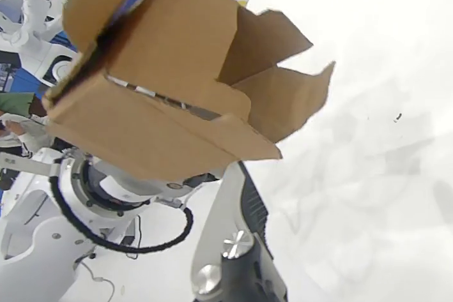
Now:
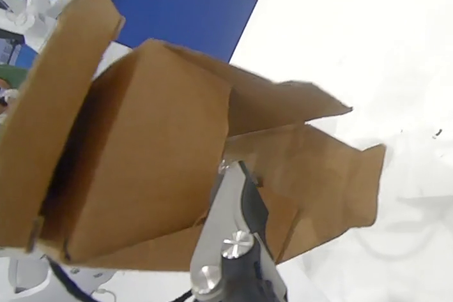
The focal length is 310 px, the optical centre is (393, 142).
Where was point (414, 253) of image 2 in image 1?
[380, 223]
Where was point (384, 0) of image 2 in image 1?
[353, 5]
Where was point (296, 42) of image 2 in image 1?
hidden
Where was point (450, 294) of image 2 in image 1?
[410, 255]
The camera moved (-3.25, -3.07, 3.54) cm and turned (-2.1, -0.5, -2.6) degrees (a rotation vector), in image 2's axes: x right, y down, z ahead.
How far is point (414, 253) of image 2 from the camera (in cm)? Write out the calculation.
Same point in image 1: (380, 223)
Lens distortion: small
With the camera's turn undone = (380, 223) rotated by (2.1, 0.5, 2.6) degrees = (379, 210)
Shift in y = 210 - 253 = -43 px
Pixels from centre = 210 - 142 = 68 px
Depth = (focal length * move down - pixels from centre * move ahead) / shift = (310 * (-3.07) - 68 * 3.54) / (-43) = (-951.7 - 240.72) / (-43) = -1192.42 / (-43) = 27.7 cm
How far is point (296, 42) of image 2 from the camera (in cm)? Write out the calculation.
Same point in image 1: hidden, so can't triangulate
Depth by eye ~ 46.9 cm
